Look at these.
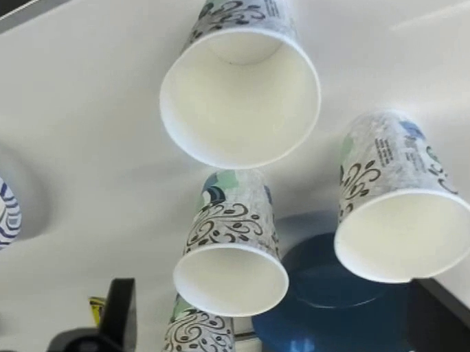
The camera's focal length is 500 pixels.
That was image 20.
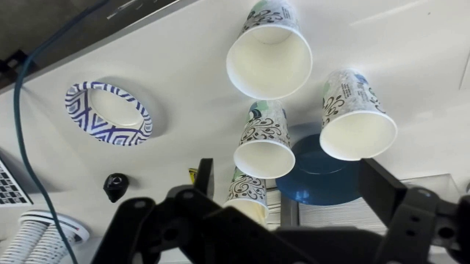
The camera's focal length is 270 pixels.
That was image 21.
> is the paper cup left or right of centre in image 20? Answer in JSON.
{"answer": "right"}
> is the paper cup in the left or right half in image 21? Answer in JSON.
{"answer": "right"}
